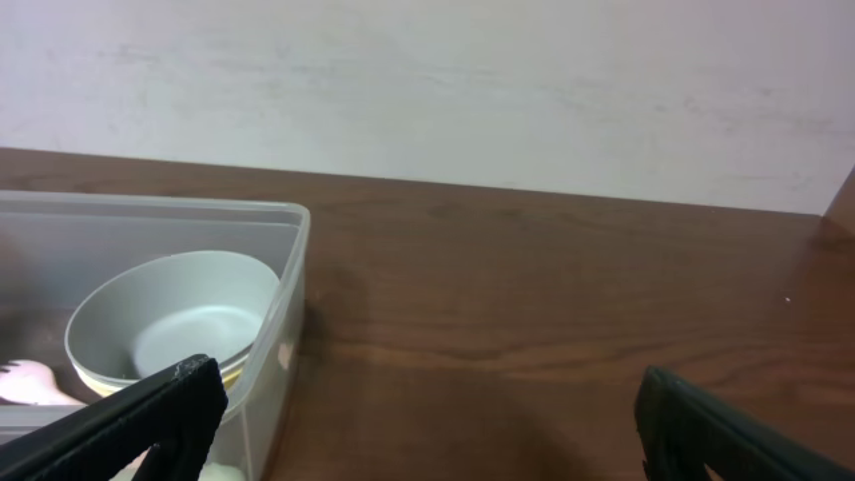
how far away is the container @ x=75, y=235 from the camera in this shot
31.8 centimetres
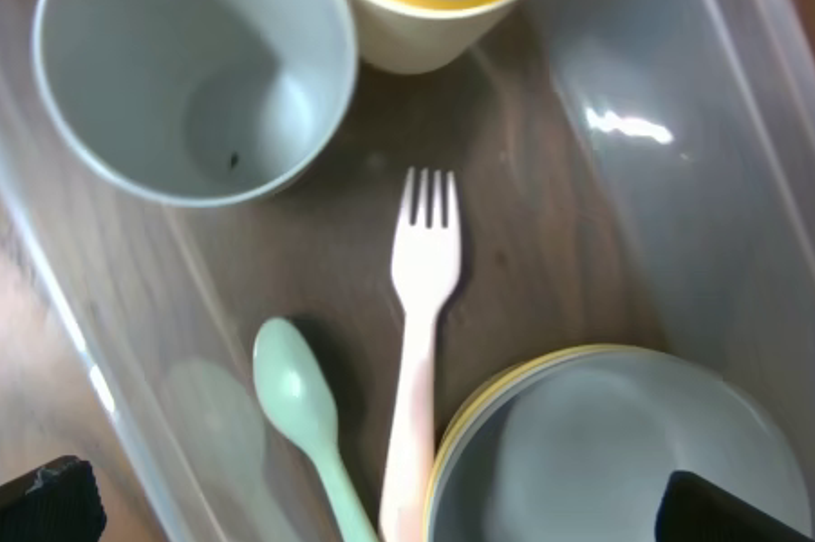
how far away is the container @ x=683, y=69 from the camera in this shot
23.9 centimetres
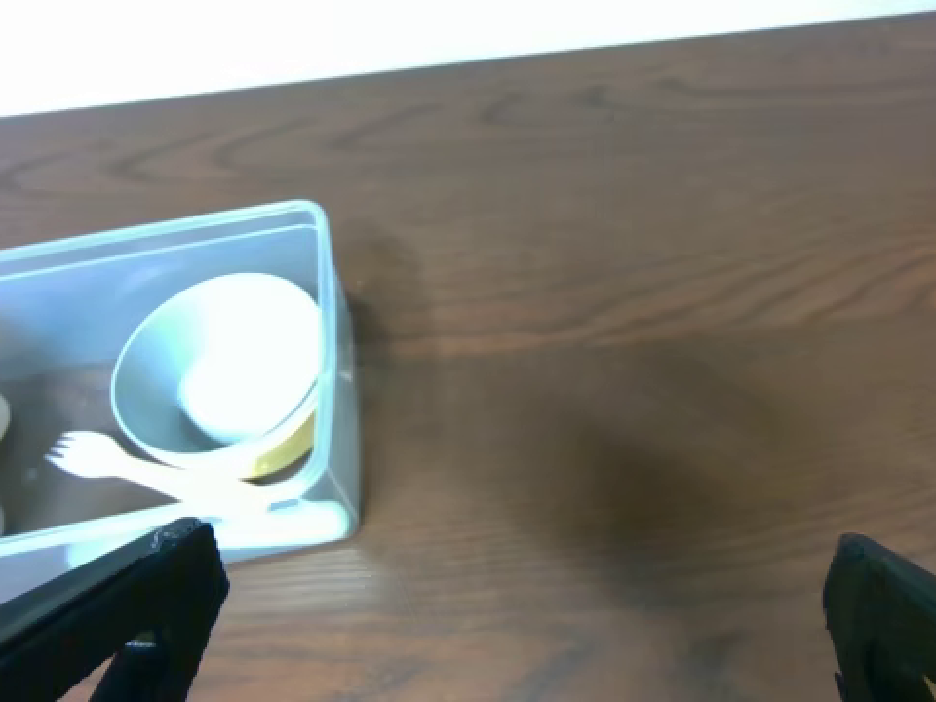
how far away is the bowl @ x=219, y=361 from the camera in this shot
39.3 centimetres
